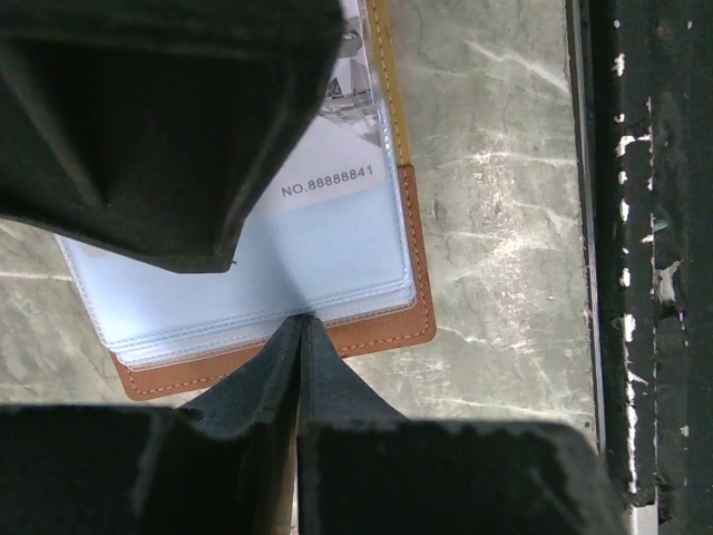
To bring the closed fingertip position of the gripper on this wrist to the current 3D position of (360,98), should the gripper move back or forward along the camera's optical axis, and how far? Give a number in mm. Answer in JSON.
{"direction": "back", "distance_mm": 30}

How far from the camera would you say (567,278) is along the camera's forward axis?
6.23 inches

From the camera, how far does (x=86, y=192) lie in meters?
0.07

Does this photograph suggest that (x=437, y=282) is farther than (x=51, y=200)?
Yes

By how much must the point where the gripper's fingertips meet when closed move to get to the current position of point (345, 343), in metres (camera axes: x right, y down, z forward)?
(0.013, 0.006, 0.005)

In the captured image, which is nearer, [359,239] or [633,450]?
[359,239]

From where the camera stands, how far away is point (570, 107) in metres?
0.14

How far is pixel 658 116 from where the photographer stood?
14.3 centimetres

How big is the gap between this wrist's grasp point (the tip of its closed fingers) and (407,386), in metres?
0.04

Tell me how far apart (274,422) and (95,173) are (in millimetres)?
44

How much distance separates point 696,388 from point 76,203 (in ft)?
0.65

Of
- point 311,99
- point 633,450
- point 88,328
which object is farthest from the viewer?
point 633,450

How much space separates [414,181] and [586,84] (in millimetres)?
55

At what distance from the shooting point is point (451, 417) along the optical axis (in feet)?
0.58

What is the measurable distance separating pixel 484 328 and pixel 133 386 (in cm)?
11.7

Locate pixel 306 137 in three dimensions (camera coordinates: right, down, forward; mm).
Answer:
(-13, -33, 121)

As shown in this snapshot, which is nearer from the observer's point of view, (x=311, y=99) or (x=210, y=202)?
(x=311, y=99)

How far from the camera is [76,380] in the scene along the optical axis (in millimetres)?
156

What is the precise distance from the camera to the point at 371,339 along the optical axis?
0.506 feet

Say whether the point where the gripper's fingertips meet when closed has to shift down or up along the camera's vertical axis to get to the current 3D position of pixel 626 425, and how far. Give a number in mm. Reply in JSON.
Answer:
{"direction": "down", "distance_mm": 39}

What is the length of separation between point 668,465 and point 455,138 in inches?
5.85

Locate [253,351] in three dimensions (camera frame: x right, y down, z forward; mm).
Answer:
(-33, 26, 150)

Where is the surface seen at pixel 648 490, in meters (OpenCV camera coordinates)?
(0.111, 0.085, 0.189)

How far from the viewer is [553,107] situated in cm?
14.1

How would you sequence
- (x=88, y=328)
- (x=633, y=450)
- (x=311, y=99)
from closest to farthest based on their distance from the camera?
(x=311, y=99) < (x=88, y=328) < (x=633, y=450)

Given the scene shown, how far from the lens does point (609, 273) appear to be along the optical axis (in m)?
0.16

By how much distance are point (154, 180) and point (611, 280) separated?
14.5 centimetres
